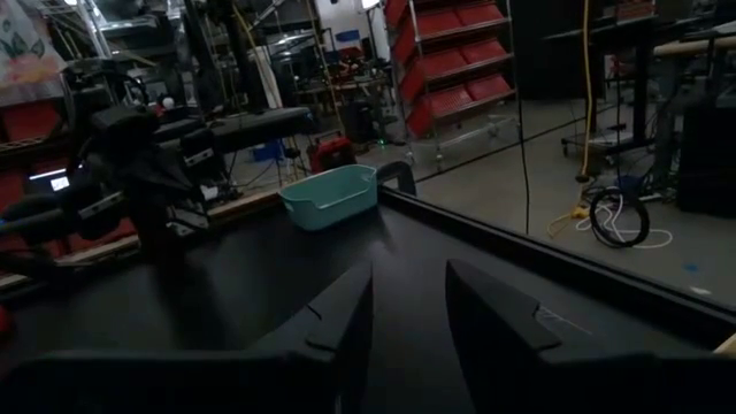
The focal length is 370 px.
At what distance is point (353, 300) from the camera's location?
7.6 centimetres

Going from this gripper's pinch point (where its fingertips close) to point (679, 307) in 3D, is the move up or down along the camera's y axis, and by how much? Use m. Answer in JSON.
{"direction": "down", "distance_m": 0.055}

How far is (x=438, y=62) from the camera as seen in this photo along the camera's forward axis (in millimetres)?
3272

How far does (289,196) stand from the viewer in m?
0.638

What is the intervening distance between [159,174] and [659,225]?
7.378 ft

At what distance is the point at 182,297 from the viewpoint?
47.5 cm

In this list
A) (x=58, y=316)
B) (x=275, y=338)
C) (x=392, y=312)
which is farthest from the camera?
(x=58, y=316)

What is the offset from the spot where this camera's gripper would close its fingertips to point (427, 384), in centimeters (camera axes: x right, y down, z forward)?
(3.1, 11.2, 16.8)

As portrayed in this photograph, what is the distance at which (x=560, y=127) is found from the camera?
380.8 centimetres

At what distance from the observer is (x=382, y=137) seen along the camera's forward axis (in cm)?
437.3

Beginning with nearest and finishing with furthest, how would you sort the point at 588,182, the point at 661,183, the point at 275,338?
the point at 275,338 < the point at 661,183 < the point at 588,182

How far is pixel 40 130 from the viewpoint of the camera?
2006 millimetres

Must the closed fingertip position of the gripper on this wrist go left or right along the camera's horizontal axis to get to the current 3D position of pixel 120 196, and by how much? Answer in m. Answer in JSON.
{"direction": "left", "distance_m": 0.296}

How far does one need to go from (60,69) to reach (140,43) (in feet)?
7.913

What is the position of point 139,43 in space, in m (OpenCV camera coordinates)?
(-2.464, -1.768, 3.939)

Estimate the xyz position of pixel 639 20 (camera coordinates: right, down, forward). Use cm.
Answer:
(161.7, -114.0, 223.0)

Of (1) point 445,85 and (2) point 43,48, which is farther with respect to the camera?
(1) point 445,85

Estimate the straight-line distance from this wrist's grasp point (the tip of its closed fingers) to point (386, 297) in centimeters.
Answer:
29.3

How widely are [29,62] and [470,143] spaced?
3.249 meters

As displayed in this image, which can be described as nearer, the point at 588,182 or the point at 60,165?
the point at 60,165

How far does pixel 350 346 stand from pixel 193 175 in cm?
49.8

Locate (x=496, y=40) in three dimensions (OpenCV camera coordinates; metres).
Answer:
(1.213, -1.638, 3.618)

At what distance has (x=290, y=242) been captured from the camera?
0.571 meters

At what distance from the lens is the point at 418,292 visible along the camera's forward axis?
1.275ft

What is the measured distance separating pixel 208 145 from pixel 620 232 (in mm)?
2002

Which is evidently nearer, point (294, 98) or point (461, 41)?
point (461, 41)

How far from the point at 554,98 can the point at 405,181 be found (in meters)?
3.930
